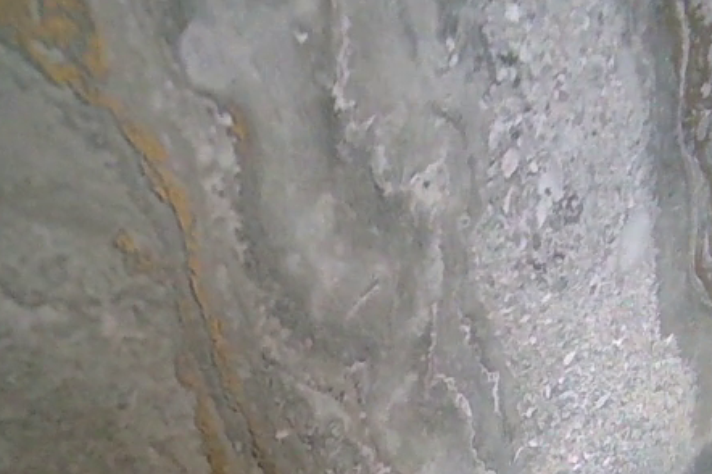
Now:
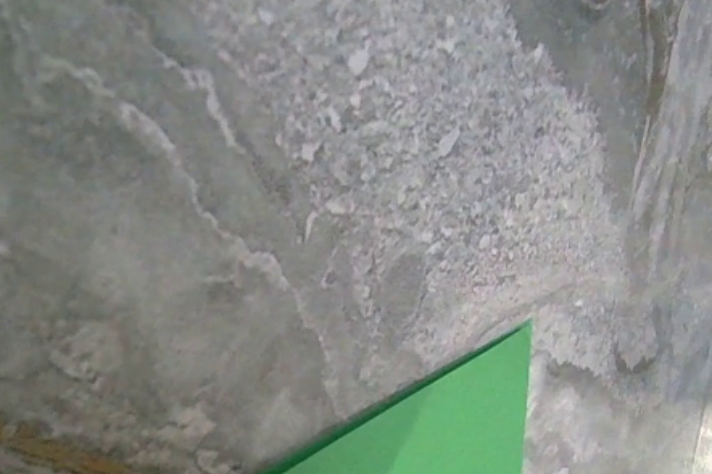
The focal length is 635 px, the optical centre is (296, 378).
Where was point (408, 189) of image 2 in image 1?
[573, 430]
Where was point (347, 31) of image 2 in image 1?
[568, 342]
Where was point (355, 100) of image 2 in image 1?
[560, 380]
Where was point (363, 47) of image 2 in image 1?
[573, 350]
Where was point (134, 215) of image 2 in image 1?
[443, 451]
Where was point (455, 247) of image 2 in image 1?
[588, 465]
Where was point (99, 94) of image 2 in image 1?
[450, 389]
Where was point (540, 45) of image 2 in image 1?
[671, 334]
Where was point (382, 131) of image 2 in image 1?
[569, 396]
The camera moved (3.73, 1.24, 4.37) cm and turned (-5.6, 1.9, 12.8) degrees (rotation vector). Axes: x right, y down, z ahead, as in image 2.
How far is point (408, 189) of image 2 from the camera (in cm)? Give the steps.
Match in image 1: (573, 430)
Lens distortion: small
With the camera's turn undone = (573, 430) rotated by (5.6, -1.9, -12.8) degrees = (547, 309)
Parallax in x = 547 - 408 = 139 px
Pixels from centre = 547 - 296 = 251 px
Depth = (focal length × move right - pixels from centre × move ahead) / parallax = (635 × 3.73 - 251 × 4.37) / 139 = (2368.55 - 1096.87) / 139 = 1271.68 / 139 = 9.1 cm
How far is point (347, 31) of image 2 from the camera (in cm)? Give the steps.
Match in image 1: (568, 342)
Lens distortion: small
With the camera's turn undone = (568, 342) rotated by (5.6, -1.9, -12.8) degrees = (526, 223)
Parallax in y = 223 - 31 = 192 px
Pixels from centre = 223 - 378 = -155 px
Depth = (focal length × move down - pixels from centre × move ahead) / parallax = (635 × 1.24 - (-155) × 4.37) / 192 = (787.4 - (-677.35)) / 192 = 1464.75 / 192 = 7.6 cm
